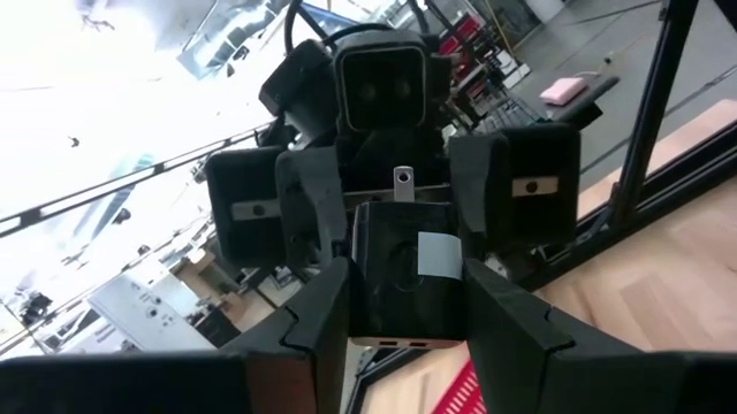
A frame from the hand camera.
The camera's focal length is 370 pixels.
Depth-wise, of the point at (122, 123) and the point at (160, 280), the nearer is the point at (122, 123).
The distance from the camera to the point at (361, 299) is 0.10 m.
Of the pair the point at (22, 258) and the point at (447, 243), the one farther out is the point at (22, 258).
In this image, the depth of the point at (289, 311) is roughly 0.07 m.
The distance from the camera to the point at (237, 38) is 3.55 m.
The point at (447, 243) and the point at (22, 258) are 4.82 m apart.
